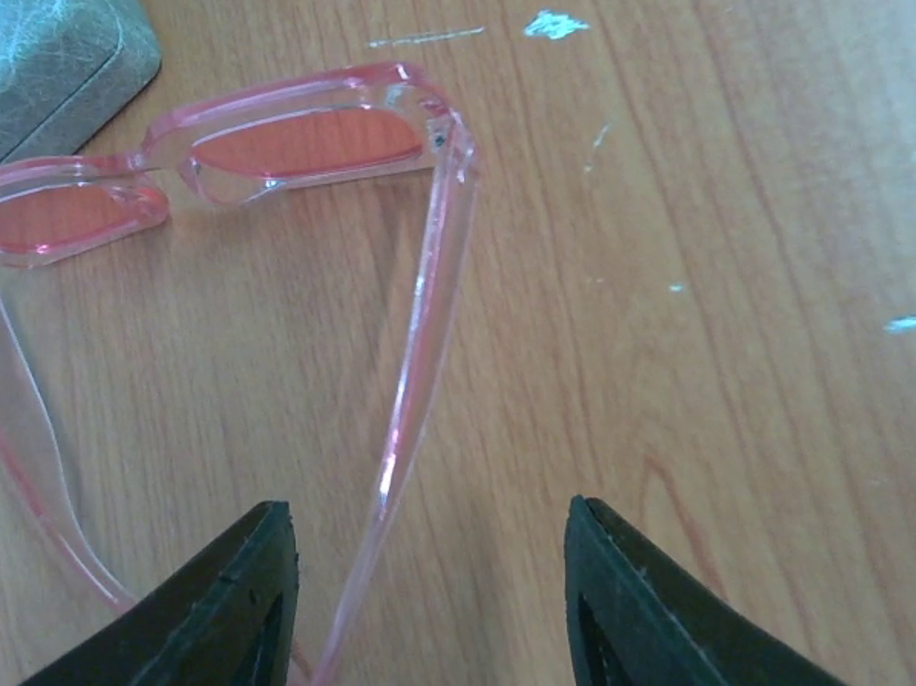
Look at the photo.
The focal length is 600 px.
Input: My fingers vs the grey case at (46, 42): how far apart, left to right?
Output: Left: 92 millimetres.
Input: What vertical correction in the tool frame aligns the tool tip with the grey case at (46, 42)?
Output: Up: 73 millimetres.
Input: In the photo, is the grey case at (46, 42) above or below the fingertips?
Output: Above.
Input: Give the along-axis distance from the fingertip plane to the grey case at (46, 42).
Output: Around 84 millimetres.
